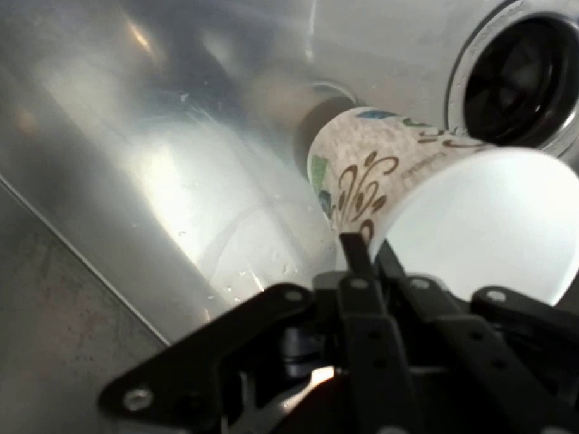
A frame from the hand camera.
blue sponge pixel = Not in this picture.
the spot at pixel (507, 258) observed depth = 19.6 cm.
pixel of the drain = (524, 81)
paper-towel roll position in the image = No paper-towel roll in view.
